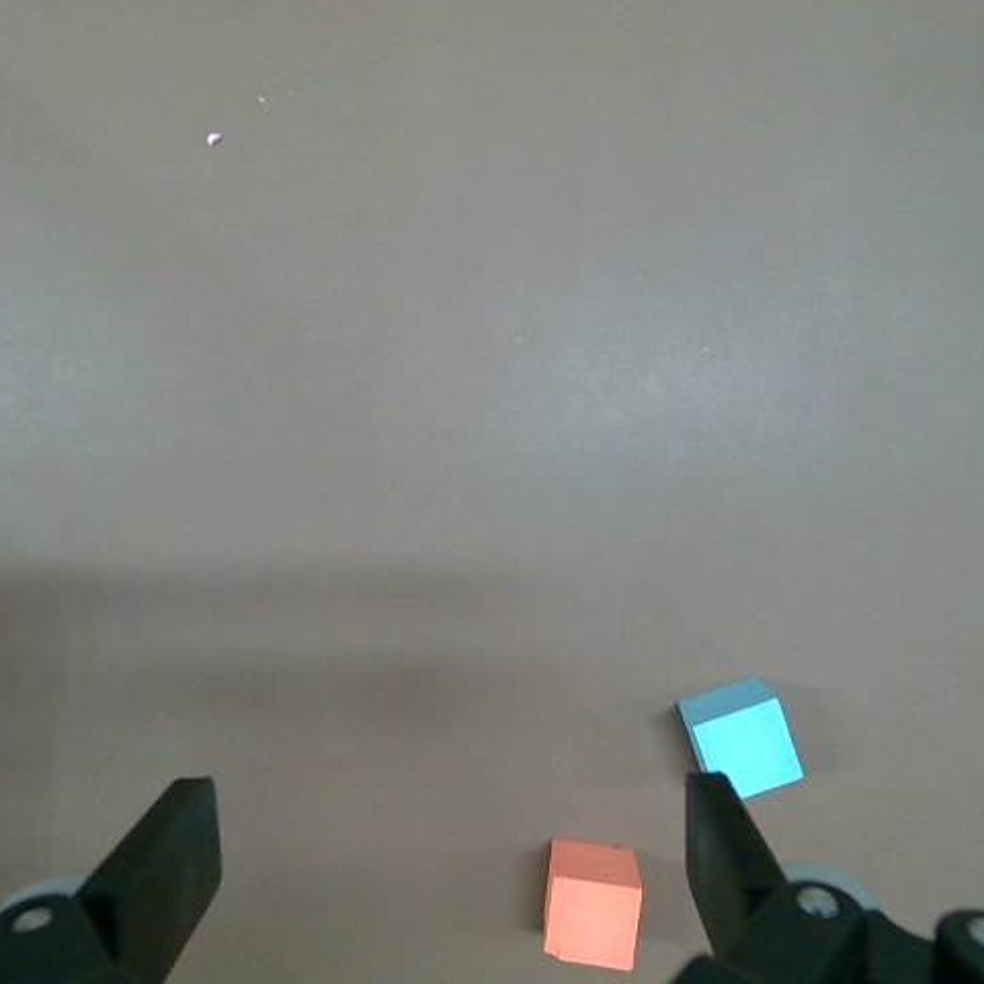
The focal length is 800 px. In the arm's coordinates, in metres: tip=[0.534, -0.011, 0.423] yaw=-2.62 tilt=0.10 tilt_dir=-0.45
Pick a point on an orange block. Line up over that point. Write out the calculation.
Orange block: at (595, 890)
Where the gripper would land: (520, 555)
Gap right in the picture ≈ 0.050 m
Gap up in the picture ≈ -0.230 m
Picture right, in the arm's axes = (cos(yaw), sin(yaw)) = (cos(-2.62), sin(-2.62)) = (-0.867, -0.498)
Picture up, in the arm's axes = (-sin(yaw), cos(yaw)) = (0.498, -0.867)
Move = gap right × picture right + gap up × picture up = 0.050 × (-0.867, -0.498) + (-0.230) × (0.498, -0.867) = (-0.158, 0.175) m
Goal = tip + move = (0.534, -0.011) + (-0.158, 0.175) = (0.376, 0.164) m
Length of the move = √((-0.158)² + 0.175²) = 0.236 m
Lined up already (within 0.02 m)? 0.236 ≥ 0.02, so no
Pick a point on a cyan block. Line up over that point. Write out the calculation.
Cyan block: at (736, 722)
Where the gripper would land: (520, 555)
Gap right in the picture ≈ 0.146 m
Gap up in the picture ≈ -0.111 m
Picture right, in the arm's axes = (cos(yaw), sin(yaw)) = (cos(-2.62), sin(-2.62)) = (-0.867, -0.498)
Picture up, in the arm's axes = (-sin(yaw), cos(yaw)) = (0.498, -0.867)
Move = gap right × picture right + gap up × picture up = 0.146 × (-0.867, -0.498) + (-0.111) × (0.498, -0.867) = (-0.182, 0.024) m
Goal = tip + move = (0.534, -0.011) + (-0.182, 0.024) = (0.352, 0.013) m
Length of the move = √((-0.182)² + 0.024²) = 0.184 m
Lined up already (within 0.02 m)? 0.184 ≥ 0.02, so no
